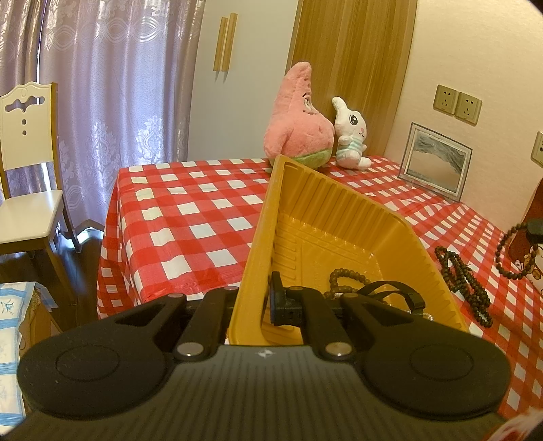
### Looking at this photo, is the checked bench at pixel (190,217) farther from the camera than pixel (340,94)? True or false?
false

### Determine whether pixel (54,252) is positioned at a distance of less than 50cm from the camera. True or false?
false

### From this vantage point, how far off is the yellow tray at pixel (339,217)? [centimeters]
around 32.5cm

